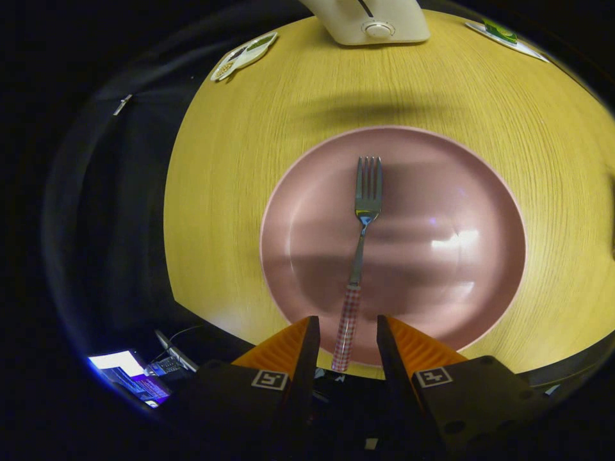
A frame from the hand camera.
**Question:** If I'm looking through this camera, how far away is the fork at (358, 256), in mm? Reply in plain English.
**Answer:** The distance from the camera to the fork at (358, 256) is 164 mm.

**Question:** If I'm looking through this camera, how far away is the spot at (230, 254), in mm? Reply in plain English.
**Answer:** The distance from the camera to the spot at (230, 254) is 258 mm.

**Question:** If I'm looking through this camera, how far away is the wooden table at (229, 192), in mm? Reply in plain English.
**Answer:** The distance from the camera to the wooden table at (229, 192) is 257 mm.

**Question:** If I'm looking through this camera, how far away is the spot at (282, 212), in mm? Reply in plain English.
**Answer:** The distance from the camera to the spot at (282, 212) is 190 mm.

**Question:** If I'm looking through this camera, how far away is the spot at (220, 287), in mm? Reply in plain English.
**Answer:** The distance from the camera to the spot at (220, 287) is 273 mm.

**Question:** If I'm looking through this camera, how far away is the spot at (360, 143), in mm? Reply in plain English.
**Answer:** The distance from the camera to the spot at (360, 143) is 155 mm.

